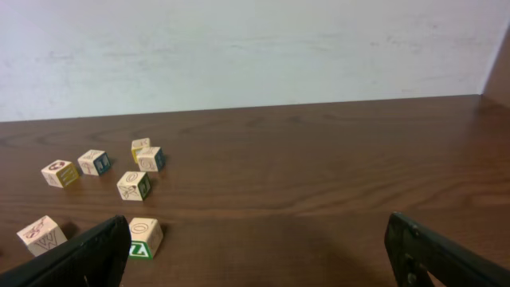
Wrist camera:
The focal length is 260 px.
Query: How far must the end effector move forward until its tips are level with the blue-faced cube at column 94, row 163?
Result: 0.273 m.
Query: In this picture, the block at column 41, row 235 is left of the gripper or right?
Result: Left.
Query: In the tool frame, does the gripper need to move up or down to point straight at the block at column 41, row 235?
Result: Down.
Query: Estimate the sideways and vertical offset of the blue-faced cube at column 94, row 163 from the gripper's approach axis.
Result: Left: 0.246 m; down: 0.124 m.
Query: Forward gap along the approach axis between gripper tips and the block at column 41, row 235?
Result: 0.137 m.
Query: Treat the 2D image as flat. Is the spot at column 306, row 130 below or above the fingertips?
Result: Above.
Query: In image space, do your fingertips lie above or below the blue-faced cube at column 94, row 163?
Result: Below.
